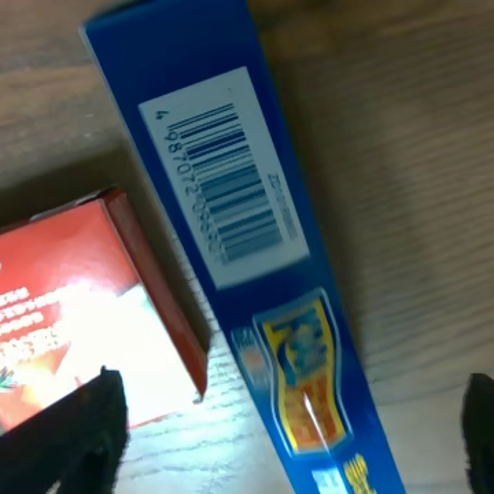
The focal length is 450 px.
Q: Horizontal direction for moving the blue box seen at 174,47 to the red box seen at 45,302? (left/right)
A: Left
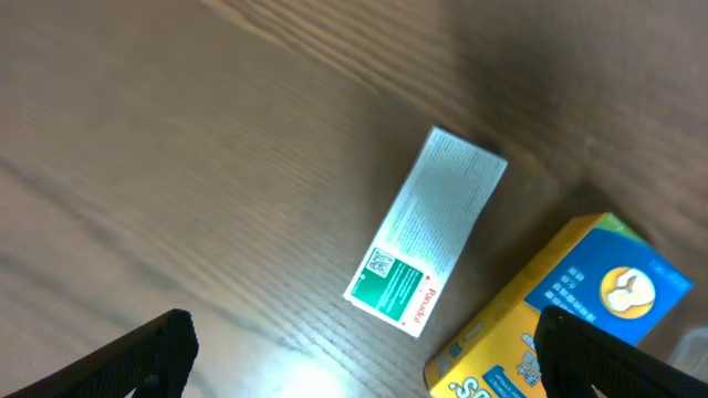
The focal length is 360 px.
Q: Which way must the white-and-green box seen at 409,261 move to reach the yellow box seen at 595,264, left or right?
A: Right
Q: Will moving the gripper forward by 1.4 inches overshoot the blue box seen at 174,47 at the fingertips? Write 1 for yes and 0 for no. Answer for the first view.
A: 0
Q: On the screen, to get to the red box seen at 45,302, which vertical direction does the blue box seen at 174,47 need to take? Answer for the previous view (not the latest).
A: Down
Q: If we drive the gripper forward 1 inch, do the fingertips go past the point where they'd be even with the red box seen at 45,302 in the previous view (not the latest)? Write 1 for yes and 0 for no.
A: 0
